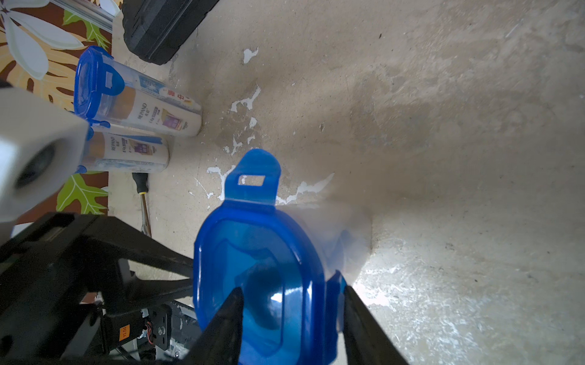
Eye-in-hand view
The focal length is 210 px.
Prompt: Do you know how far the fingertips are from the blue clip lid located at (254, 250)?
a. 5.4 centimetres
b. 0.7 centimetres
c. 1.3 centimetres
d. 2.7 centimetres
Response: d. 2.7 centimetres

